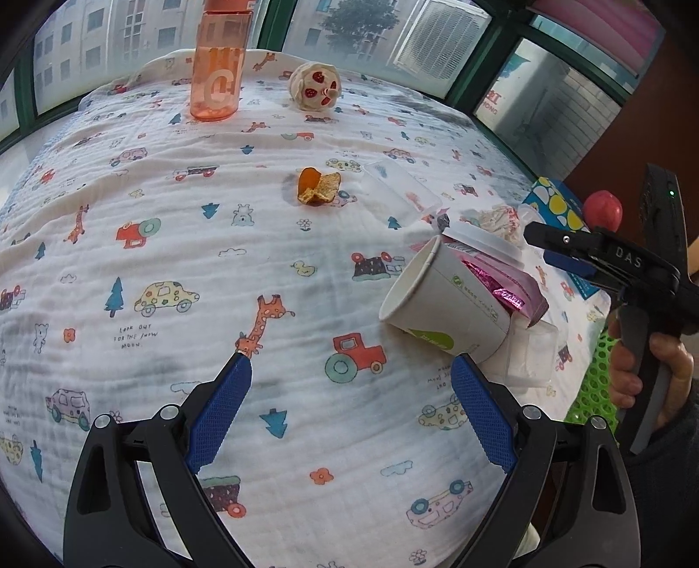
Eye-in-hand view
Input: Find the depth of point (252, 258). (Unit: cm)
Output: 19.7 centimetres
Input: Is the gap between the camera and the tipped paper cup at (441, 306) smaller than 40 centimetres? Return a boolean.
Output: True
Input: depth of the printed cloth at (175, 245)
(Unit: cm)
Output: 17.9 centimetres
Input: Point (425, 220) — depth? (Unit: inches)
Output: 11.6 inches
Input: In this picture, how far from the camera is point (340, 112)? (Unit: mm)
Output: 400 millimetres
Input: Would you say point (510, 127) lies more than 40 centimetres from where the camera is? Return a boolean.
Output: True
